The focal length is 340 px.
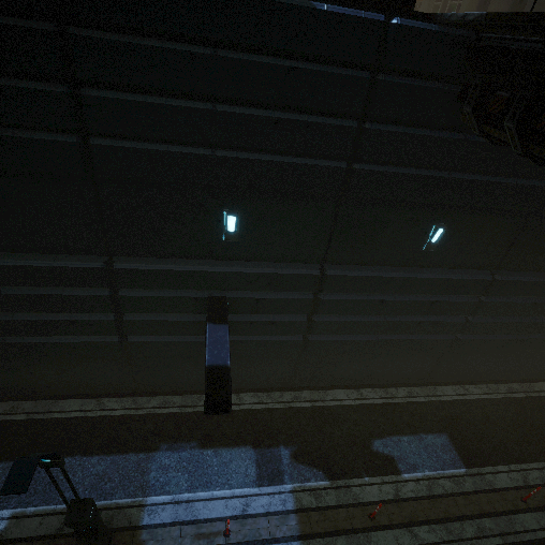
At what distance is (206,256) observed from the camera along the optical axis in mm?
9666

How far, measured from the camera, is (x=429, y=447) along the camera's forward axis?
12.3 meters

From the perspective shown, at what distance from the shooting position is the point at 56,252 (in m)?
9.01

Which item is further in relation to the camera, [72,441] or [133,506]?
[72,441]

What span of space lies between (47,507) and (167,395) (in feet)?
15.1

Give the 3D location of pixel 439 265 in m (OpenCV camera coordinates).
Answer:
(5.33, -0.20, 10.94)

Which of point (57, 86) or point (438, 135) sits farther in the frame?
point (438, 135)

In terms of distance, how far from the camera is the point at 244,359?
12.4 meters

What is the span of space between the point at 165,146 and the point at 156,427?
9214 mm

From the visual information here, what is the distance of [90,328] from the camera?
10347mm

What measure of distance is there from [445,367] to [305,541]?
8858mm

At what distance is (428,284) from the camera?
11.1m

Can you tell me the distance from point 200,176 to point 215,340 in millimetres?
4026

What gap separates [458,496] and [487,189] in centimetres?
987

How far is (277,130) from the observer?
7.78 metres

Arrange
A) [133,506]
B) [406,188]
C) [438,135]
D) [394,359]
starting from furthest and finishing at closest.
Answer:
1. [394,359]
2. [133,506]
3. [406,188]
4. [438,135]

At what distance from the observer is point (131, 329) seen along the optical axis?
1058 centimetres

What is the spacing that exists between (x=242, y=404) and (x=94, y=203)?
862 cm

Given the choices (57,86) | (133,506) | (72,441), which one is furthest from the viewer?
(72,441)

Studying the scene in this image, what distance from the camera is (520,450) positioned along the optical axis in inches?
499

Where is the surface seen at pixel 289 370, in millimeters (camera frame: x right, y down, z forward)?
(642, 3814, 13067)

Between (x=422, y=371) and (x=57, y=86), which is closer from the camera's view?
(x=57, y=86)

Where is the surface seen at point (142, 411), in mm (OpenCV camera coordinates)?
(-4685, 5009, 12125)
